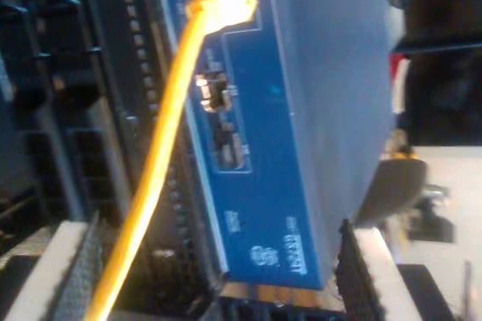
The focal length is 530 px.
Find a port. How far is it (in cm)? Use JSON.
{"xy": [228, 149], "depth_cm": 21.8}
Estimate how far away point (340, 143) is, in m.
0.262
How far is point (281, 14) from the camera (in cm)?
19.6
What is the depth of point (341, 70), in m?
0.270
